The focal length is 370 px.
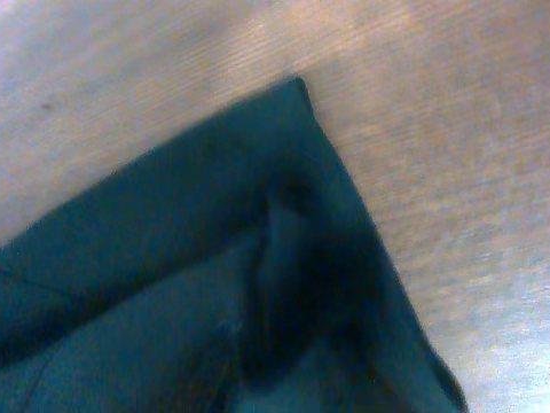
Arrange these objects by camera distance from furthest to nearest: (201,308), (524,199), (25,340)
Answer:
1. (25,340)
2. (201,308)
3. (524,199)

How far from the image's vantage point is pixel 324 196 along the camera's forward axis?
0.504 feet

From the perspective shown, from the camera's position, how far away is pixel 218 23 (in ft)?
0.590

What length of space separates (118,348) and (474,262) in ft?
0.539

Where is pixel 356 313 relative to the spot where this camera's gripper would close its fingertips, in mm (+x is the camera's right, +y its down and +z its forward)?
(32, 8, 53)

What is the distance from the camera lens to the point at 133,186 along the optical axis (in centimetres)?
18.4

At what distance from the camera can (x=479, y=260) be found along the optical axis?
0.137 m

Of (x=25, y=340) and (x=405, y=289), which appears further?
(x=25, y=340)

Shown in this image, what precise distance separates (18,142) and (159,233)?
0.375 ft

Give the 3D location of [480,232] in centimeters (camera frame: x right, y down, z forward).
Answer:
(7.7, 1.0, 13.8)

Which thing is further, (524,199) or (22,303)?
(22,303)

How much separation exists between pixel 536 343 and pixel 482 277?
0.092 ft

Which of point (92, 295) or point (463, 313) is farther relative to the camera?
point (92, 295)

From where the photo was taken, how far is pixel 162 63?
189mm

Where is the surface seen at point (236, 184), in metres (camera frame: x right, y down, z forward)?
(-0.017, -0.010, 0.166)

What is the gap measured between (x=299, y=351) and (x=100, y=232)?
11.4 cm

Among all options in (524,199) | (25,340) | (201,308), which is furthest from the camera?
(25,340)

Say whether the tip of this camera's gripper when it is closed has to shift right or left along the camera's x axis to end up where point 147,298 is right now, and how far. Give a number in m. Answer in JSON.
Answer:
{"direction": "left", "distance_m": 0.062}

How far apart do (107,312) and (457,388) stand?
16.0 centimetres

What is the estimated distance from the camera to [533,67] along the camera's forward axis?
0.136 metres

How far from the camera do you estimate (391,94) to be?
0.498 ft

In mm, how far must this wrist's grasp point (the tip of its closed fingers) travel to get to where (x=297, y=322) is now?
62

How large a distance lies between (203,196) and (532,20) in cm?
14.9

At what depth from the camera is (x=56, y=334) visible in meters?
0.195

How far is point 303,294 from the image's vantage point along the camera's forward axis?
0.507ft

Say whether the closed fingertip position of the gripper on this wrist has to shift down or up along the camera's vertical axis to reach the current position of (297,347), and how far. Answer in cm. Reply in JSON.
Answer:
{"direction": "down", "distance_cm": 2.3}

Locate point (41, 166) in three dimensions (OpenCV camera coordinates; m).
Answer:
(-0.132, -0.022, 0.210)
